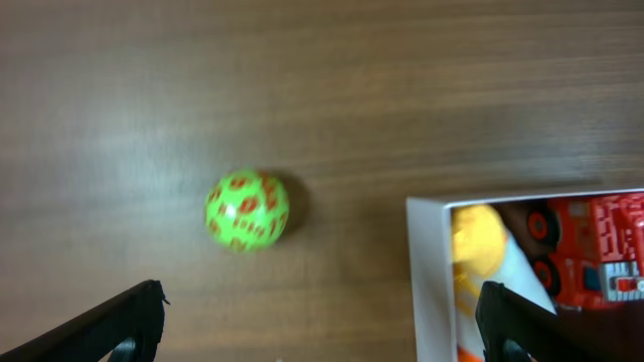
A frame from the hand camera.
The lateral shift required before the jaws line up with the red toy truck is 8 in to the right.
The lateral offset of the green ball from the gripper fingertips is 2 in to the left.
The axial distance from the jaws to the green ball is 5 in.
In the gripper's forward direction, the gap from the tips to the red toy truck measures 5 in.
